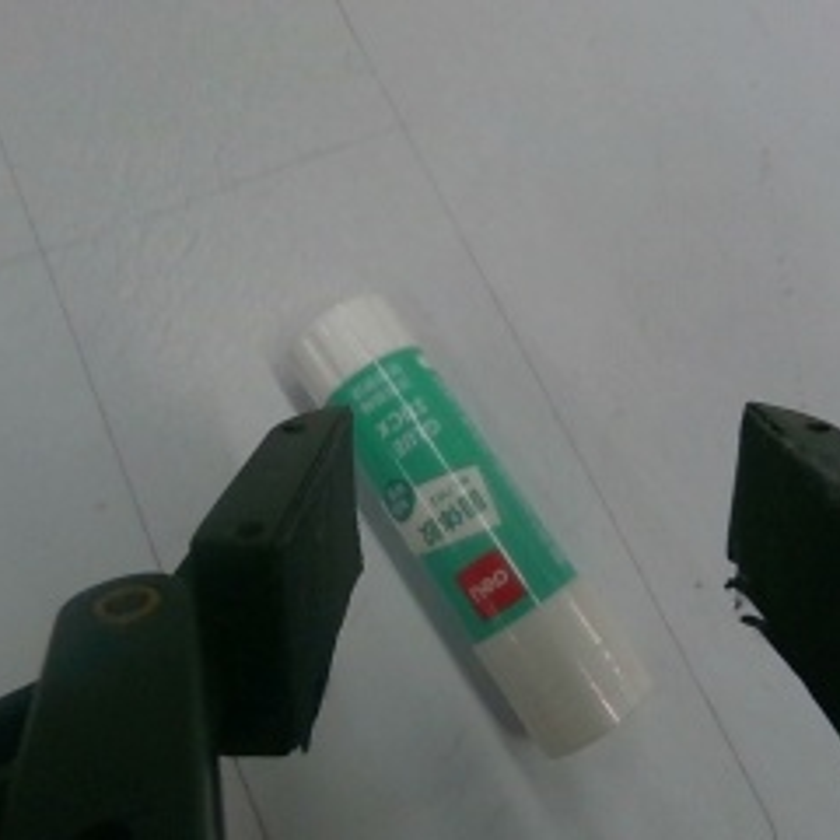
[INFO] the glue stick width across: 0.023 m
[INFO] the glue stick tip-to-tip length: 0.097 m
